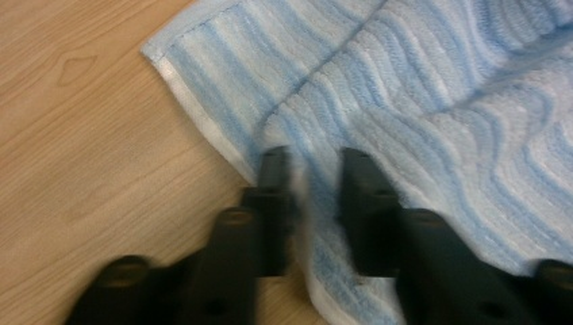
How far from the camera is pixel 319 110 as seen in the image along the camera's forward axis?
0.122 metres

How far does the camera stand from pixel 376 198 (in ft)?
0.253

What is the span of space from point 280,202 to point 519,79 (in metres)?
0.118

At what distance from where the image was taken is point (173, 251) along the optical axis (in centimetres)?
12.7

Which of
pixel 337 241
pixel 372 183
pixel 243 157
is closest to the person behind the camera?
pixel 372 183

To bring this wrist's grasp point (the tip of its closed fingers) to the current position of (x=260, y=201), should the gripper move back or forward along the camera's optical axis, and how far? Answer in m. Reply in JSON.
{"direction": "back", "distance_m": 0.034}

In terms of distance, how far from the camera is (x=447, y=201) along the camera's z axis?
0.372 feet

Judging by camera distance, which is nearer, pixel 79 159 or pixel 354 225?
pixel 354 225

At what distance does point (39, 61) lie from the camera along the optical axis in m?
0.141

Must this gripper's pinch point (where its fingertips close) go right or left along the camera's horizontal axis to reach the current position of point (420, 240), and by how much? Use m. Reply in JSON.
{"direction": "right", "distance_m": 0.020}

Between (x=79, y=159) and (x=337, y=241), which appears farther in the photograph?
(x=79, y=159)

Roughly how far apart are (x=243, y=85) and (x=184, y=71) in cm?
3.0

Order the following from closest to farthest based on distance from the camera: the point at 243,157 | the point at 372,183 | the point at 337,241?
the point at 372,183
the point at 337,241
the point at 243,157

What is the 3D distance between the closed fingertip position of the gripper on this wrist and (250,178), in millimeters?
27

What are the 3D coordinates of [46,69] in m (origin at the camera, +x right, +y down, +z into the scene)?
(-0.116, -0.045, 0.140)

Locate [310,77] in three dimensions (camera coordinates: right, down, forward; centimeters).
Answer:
(1.0, -3.7, 12.9)

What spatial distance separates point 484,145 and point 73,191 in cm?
17.7

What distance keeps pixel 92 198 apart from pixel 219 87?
0.076 m

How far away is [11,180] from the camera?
0.429 ft

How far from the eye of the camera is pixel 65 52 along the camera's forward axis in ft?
0.465

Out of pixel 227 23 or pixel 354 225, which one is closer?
pixel 354 225

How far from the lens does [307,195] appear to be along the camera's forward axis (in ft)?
0.370

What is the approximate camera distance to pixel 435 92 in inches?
4.94

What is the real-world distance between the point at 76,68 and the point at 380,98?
0.144 meters

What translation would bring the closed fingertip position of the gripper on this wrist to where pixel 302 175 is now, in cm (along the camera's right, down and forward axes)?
(-0.4, -0.3, 0.1)

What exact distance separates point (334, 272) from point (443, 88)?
0.295 feet

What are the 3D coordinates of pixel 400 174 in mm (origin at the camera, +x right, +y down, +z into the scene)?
(45, 4, 115)
